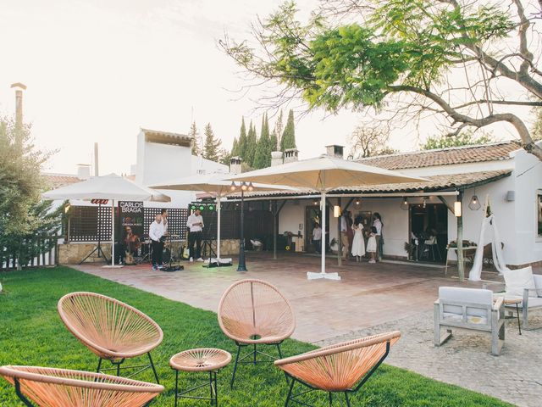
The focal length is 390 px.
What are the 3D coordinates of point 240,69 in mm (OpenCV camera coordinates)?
(-551, -2445, 7152)

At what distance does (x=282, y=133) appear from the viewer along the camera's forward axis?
142 ft

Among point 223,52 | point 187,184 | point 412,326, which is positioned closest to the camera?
point 412,326

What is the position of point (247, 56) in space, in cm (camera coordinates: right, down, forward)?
(-43, -270, 718)

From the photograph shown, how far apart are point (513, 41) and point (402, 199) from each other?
8395 millimetres

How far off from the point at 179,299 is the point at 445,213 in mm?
11404

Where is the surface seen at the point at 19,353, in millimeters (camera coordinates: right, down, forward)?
(-2677, 1593, 4160)

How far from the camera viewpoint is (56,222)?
11453mm

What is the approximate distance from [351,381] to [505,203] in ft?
39.8

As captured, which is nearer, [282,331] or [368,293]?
[282,331]

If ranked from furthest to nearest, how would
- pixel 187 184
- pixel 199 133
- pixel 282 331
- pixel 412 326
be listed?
1. pixel 199 133
2. pixel 187 184
3. pixel 412 326
4. pixel 282 331

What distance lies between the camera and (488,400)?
127 inches

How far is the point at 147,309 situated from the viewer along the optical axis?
20.5ft

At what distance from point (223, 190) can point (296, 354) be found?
867 cm

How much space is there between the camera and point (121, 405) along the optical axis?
7.12 feet

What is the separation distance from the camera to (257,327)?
3926mm

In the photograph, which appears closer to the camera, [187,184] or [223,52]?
[223,52]

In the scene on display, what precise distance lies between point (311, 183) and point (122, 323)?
7.57 meters

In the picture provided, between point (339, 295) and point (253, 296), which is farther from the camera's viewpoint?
point (339, 295)

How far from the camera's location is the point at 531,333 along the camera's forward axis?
17.7 feet

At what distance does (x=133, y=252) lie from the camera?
13219 mm

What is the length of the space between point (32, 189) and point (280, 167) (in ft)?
17.6

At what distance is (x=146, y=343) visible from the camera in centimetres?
354
